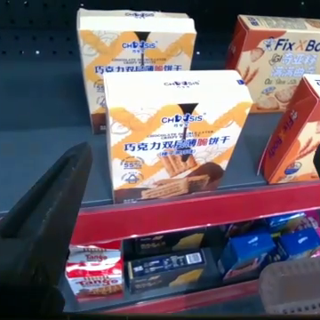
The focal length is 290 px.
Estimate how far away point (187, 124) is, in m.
0.242
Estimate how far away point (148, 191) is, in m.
0.300
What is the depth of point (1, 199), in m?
0.302
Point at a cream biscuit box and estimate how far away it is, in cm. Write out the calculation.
Pixel: (172, 132)
Opposite edges: (108, 138), (241, 131)
Size in pixels = √((241 - 108)² + (138 - 131)²) = 133 px
True size ≈ 11.8 cm
Distance = focal length · true size / size in pixels = 290 · 11.8 / 133 = 25.7 cm
